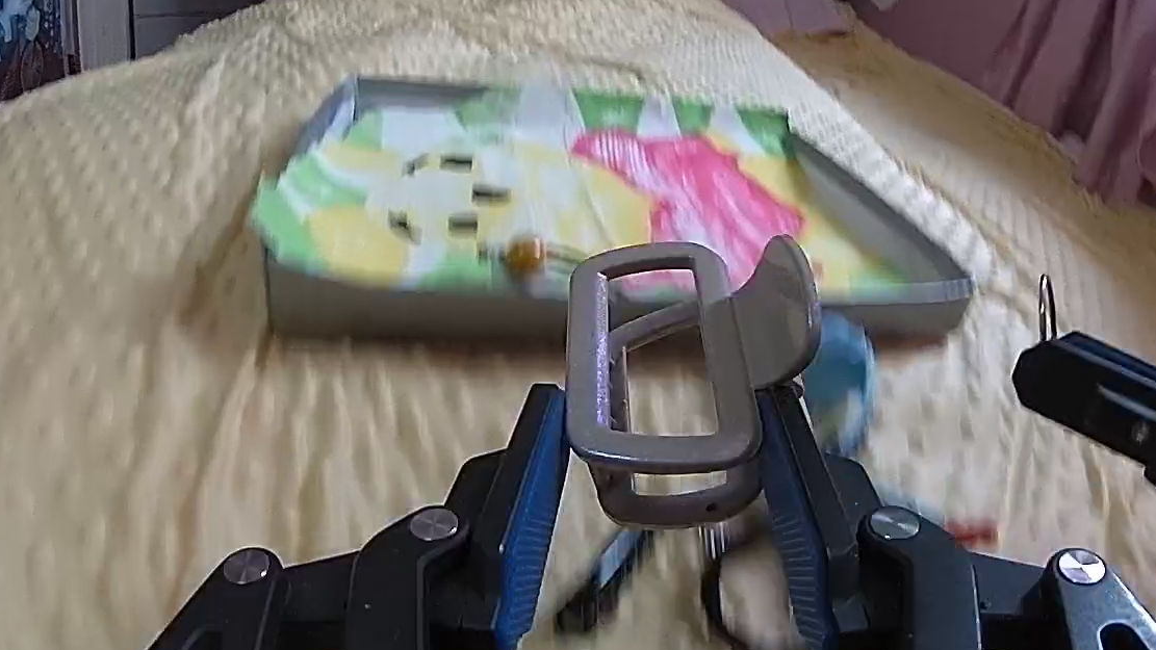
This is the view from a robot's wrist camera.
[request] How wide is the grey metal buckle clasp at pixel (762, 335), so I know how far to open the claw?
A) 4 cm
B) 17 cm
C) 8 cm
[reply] A
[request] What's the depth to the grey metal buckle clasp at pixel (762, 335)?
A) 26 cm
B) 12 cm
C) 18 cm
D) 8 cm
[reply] B
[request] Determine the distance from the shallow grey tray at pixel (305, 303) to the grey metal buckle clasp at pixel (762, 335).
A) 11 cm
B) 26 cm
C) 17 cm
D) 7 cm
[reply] C
